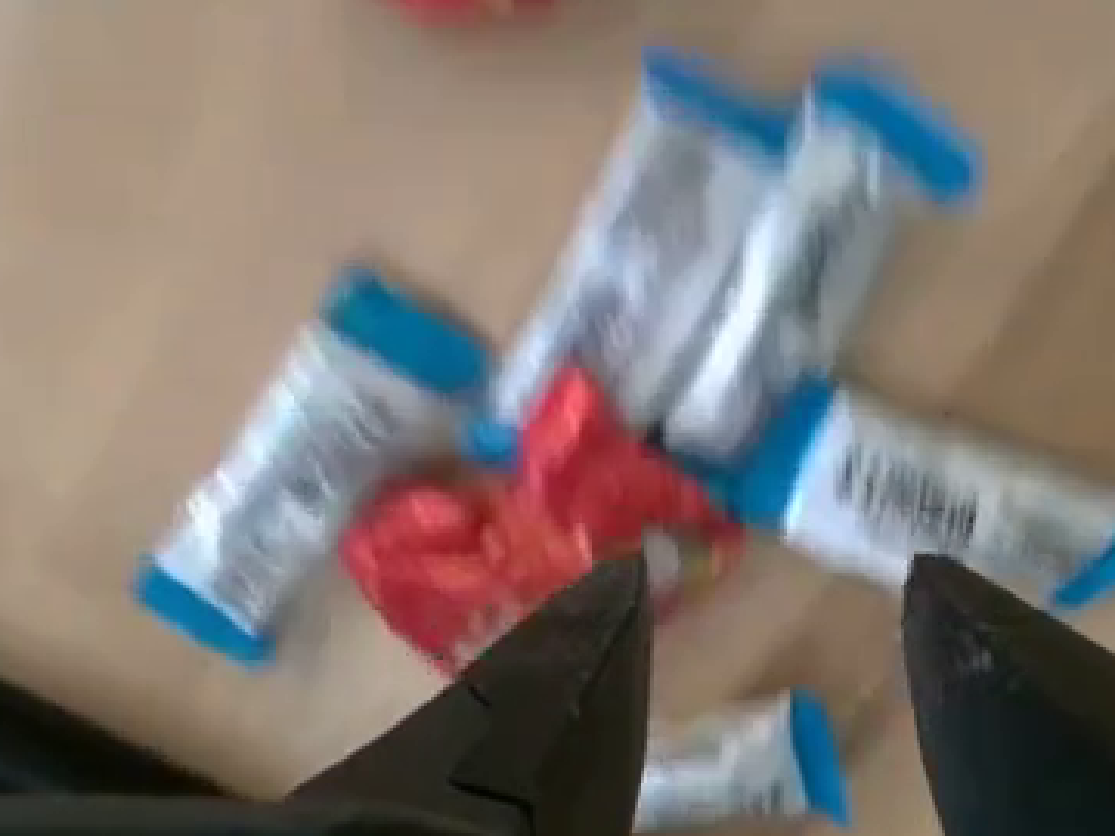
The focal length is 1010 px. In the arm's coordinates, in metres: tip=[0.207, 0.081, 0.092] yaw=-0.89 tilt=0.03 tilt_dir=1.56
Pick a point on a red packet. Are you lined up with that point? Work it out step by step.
Red packet: at (466, 546)
Going straight down, the gripper lands at: (760, 379)
Gap right in the image ≈ -0.061 m
Gap up in the image ≈ -0.038 m
Image right, in the arm's axes = (cos(yaw), sin(yaw)) = (cos(-0.89), sin(-0.89)) = (0.629, -0.777)
Image up, in the arm's axes = (-sin(yaw), cos(yaw)) = (0.777, 0.629)
Move = gap right · image right + gap up · image up = -0.061 · (0.629, -0.777) + (-0.038) · (0.777, 0.629) = (-0.068, 0.023) m
Goal = tip + move = (0.207, 0.081) + (-0.068, 0.023) = (0.139, 0.104) m
Length of the move = √((-0.068)² + 0.023²) = 0.072 m
Lined up (within 0.02 m)? 0.072 ≥ 0.02, so no
